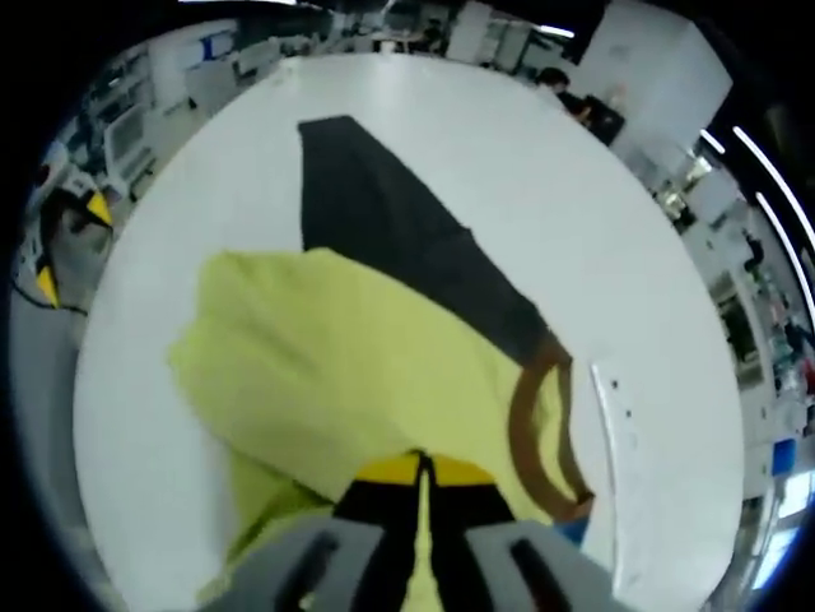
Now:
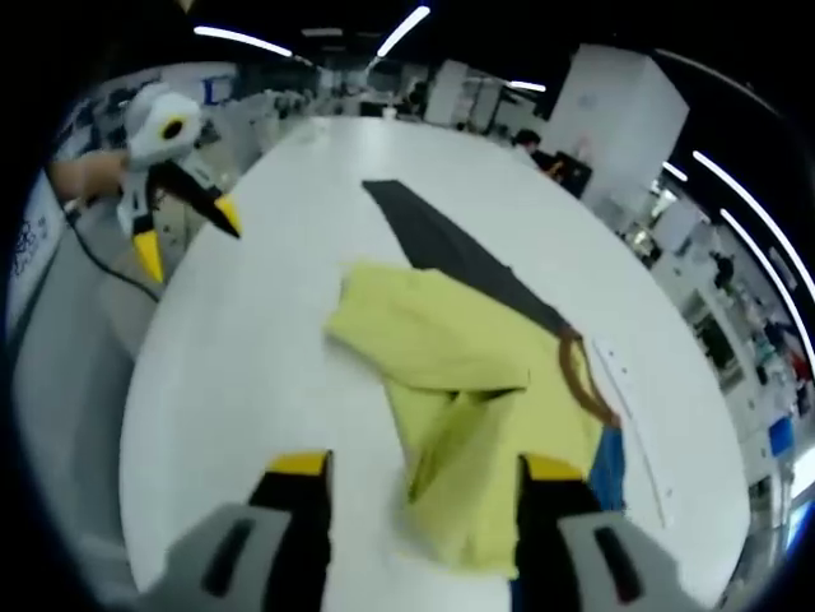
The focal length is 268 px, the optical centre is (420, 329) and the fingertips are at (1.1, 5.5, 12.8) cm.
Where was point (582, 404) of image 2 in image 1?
[529, 493]
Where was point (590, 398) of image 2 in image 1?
[548, 479]
